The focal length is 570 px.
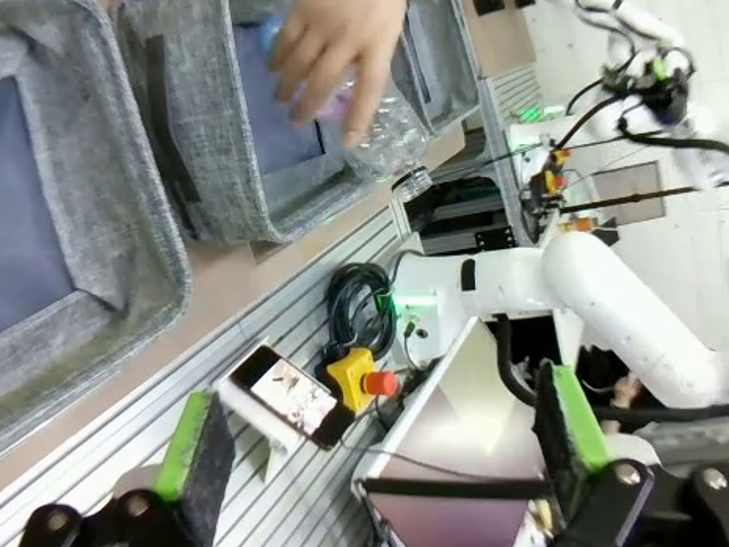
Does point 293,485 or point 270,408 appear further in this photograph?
point 293,485

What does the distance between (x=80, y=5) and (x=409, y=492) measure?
0.632 m

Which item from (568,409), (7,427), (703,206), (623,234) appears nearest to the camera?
(568,409)

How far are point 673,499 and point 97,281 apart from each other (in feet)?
1.206

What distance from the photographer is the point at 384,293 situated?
953 mm

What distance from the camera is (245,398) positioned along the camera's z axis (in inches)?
25.37

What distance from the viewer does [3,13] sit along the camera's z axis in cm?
26.6

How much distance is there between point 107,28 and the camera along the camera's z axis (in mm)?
310

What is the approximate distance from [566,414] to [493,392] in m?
1.111

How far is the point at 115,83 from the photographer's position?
32.1 cm

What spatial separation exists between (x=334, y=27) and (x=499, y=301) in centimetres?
65.5

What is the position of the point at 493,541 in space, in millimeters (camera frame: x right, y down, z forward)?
(238, 498, 958)

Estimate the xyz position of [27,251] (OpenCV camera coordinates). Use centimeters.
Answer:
(-22.1, -1.2, 32.8)

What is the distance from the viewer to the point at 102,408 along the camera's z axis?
1.192 feet

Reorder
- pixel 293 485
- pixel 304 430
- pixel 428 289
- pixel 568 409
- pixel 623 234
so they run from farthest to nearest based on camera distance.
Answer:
pixel 623 234
pixel 428 289
pixel 293 485
pixel 304 430
pixel 568 409

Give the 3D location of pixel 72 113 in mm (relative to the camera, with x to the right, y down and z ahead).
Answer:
(-205, -110, 352)

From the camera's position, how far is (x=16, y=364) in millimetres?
310

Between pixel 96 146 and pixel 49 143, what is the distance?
0.034m

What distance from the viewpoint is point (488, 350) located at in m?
1.224

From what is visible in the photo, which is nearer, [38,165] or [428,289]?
[38,165]

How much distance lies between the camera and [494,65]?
1.867 metres

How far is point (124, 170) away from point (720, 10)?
3.185 m
